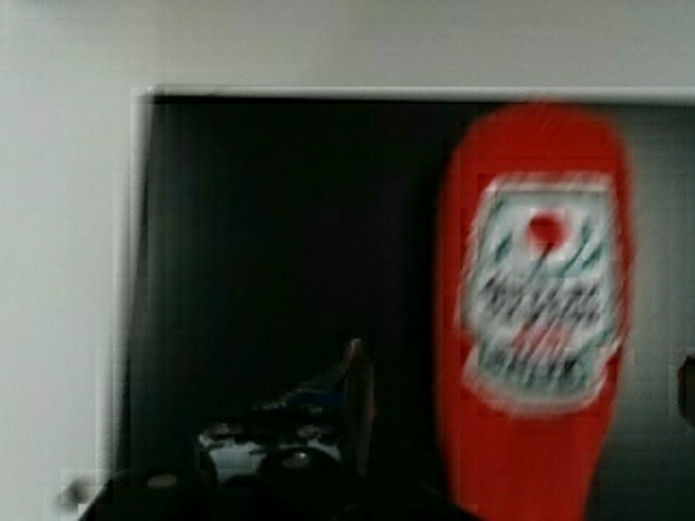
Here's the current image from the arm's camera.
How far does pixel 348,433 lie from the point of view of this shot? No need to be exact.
Estimated at 0.12 meters.
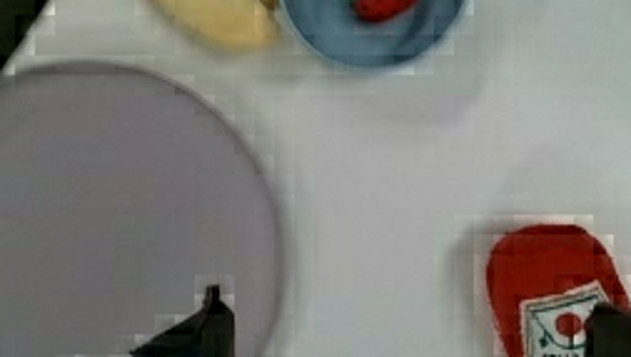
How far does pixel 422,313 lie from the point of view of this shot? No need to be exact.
Estimated at 0.47 meters.
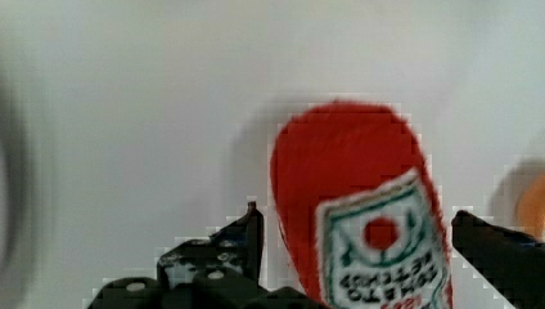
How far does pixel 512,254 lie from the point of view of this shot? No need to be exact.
Estimated at 0.13 meters.
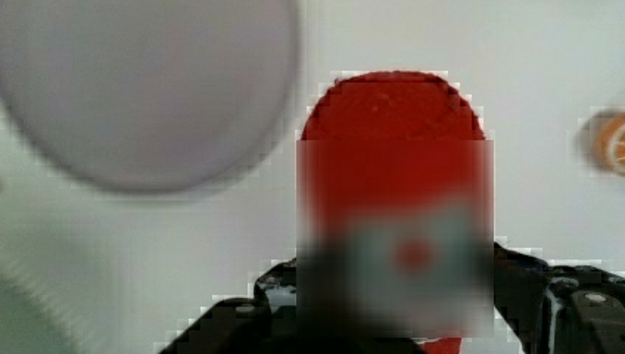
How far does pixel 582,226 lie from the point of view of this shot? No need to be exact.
Estimated at 0.34 meters.
